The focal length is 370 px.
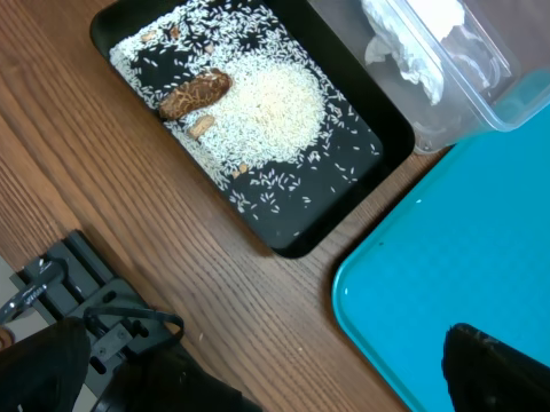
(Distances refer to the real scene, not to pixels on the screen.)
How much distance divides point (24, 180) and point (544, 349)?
0.545 meters

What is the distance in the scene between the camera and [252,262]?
1.122 feet

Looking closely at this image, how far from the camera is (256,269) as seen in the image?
0.341 meters

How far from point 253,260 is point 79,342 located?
9.99 inches

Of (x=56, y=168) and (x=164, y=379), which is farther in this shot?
(x=56, y=168)

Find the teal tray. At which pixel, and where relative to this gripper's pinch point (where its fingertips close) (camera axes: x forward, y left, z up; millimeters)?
(496, 263), offset (314, -245, -30)

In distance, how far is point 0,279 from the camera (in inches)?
11.38

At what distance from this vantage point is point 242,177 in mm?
351

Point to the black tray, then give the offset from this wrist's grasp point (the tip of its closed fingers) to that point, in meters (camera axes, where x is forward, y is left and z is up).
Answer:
(284, 243), offset (0.257, -0.012, -0.001)

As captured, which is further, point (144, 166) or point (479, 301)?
point (479, 301)

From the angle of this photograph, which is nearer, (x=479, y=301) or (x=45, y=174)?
(x=45, y=174)

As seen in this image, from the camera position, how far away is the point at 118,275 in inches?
11.70

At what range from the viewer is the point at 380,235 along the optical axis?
376mm

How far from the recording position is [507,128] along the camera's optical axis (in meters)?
0.308

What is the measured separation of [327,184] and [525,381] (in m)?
0.309

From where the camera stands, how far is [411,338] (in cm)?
37.0

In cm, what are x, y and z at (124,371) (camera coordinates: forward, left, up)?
(18.6, 7.7, -8.4)

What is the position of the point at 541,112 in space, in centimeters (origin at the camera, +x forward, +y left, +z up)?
(45.8, -32.6, 11.4)

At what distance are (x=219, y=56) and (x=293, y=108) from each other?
0.089 m

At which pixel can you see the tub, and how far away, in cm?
(520, 79), 44.5 cm
